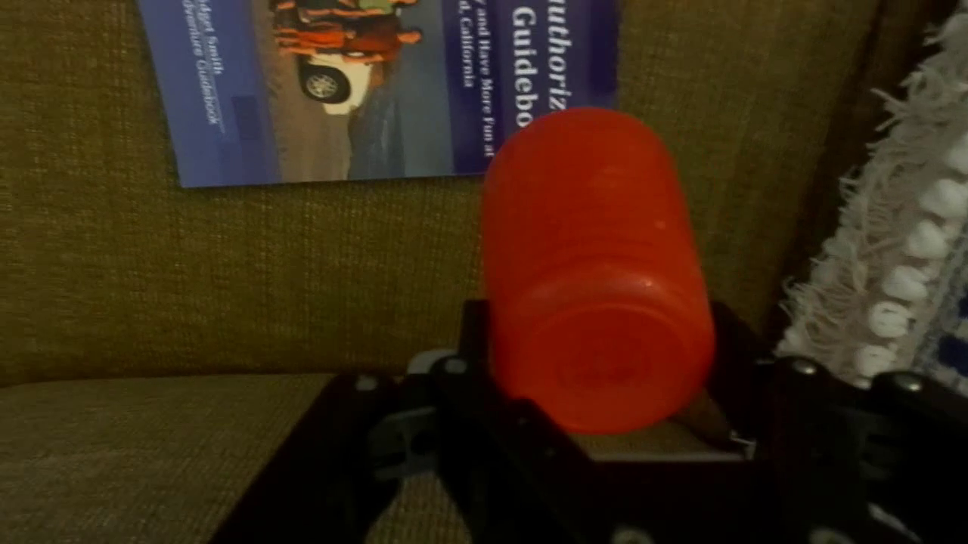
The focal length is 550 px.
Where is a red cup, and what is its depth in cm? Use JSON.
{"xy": [593, 274], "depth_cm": 13.3}
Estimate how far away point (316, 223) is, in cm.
31.9
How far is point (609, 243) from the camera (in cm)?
13.9
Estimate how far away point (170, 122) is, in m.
0.295
